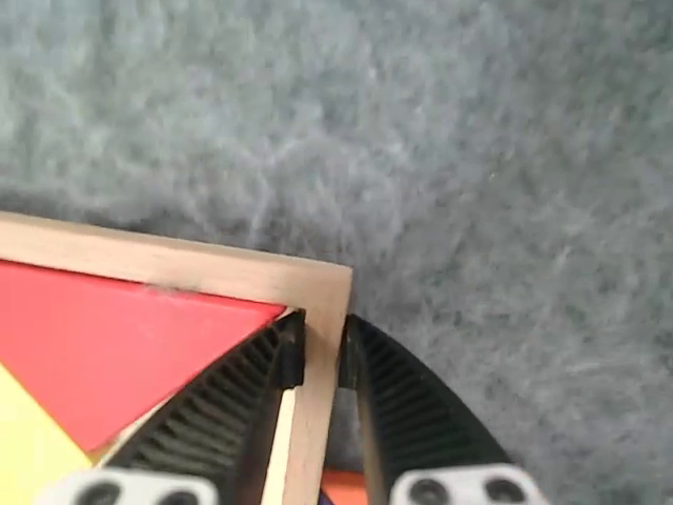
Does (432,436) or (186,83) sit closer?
(432,436)

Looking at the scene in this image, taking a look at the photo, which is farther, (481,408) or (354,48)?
(481,408)

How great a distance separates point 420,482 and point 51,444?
0.117 m

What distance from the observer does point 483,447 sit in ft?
0.270

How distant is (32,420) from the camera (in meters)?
0.136

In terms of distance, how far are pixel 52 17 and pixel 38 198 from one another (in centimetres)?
4.7

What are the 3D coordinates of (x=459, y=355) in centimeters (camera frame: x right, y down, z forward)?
(3.7, 3.1, 13.9)

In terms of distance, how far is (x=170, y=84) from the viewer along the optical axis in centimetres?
12.4

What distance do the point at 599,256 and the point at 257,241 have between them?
0.095 meters

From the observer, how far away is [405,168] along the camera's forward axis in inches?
5.04

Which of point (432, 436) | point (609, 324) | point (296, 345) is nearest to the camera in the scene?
point (432, 436)

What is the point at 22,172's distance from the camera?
0.128 meters

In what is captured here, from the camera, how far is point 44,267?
123 millimetres

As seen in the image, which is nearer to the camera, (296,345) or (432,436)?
(432,436)

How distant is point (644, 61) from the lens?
0.399 ft

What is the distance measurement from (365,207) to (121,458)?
8.1 cm

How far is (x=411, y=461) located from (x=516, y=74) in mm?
97

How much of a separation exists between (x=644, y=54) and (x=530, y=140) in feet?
0.114

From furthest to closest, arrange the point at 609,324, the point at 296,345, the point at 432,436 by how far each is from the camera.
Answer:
the point at 609,324, the point at 296,345, the point at 432,436

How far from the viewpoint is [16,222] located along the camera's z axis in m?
0.118

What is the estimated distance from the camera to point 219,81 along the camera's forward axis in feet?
0.405

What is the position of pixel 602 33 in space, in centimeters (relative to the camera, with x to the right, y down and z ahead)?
(6.8, -5.4, 12.1)

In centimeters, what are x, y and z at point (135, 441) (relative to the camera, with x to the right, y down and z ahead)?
(-3.4, 3.3, 8.3)
